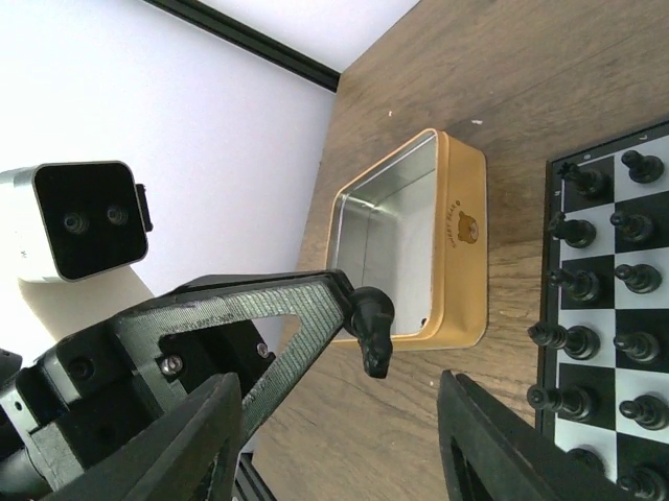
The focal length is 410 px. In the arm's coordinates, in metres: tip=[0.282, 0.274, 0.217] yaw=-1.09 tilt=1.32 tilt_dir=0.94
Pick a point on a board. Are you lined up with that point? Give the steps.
Board: pixel (625, 446)
Where the gripper would land, going straight down: right of the image
Offset right in the image ~ -0.037 m
Offset up in the image ~ 0.010 m
Image right, in the arm's axes = (cos(yaw), sin(yaw)) = (cos(-1.09), sin(-1.09)) = (0.462, -0.887)
Image up, in the arm's axes = (-sin(yaw), cos(yaw)) = (0.887, 0.462)
Move = offset right * image right + offset up * image up = -0.037 * (0.462, -0.887) + 0.010 * (0.887, 0.462) = (-0.008, 0.037) m
Goal = tip + move = (0.282, 0.274) + (-0.008, 0.037) = (0.274, 0.311) m
Distance to move = sqrt((-0.008)**2 + 0.037**2) = 0.038 m
Lined up (within 0.02 m)? 0.038 >= 0.02, so no
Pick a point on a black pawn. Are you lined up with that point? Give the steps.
Black pawn: pixel (646, 169)
Where the gripper would land, going straight down: right of the image
Offset right in the image ~ 0.034 m (measured parallel to the ground, though from here the point appears left of the landing spot)
Offset up in the image ~ 0.136 m
Image right, in the arm's axes = (cos(yaw), sin(yaw)) = (cos(-1.09), sin(-1.09)) = (0.462, -0.887)
Image up, in the arm's axes = (-sin(yaw), cos(yaw)) = (0.887, 0.462)
Move = offset right * image right + offset up * image up = 0.034 * (0.462, -0.887) + 0.136 * (0.887, 0.462) = (0.136, 0.033) m
Goal = tip + move = (0.282, 0.274) + (0.136, 0.033) = (0.418, 0.307) m
Distance to move = sqrt(0.136**2 + 0.033**2) = 0.140 m
Lined up (within 0.02 m)? 0.140 >= 0.02, so no
